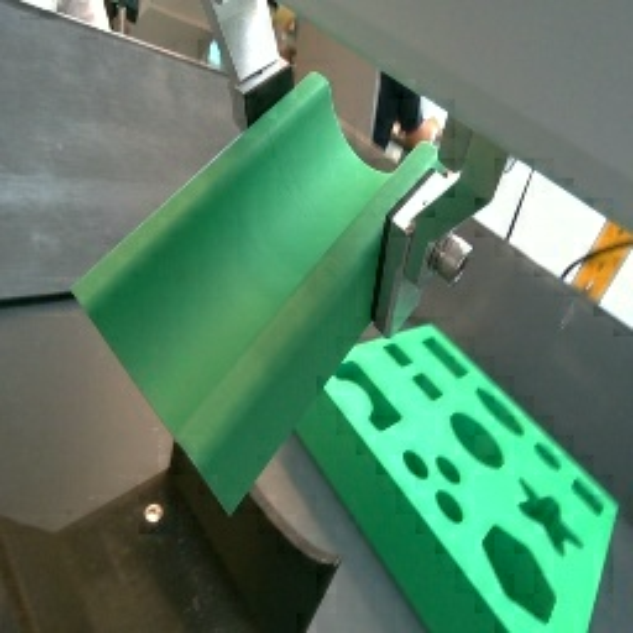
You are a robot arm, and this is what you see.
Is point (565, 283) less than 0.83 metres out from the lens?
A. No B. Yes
B
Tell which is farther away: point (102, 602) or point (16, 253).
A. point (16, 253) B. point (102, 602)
A
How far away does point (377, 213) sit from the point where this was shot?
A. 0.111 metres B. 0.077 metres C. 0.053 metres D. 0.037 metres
A
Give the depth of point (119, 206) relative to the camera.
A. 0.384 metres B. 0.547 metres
A
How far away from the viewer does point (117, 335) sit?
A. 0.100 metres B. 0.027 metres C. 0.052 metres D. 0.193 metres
A
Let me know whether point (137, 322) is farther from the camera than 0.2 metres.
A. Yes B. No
B
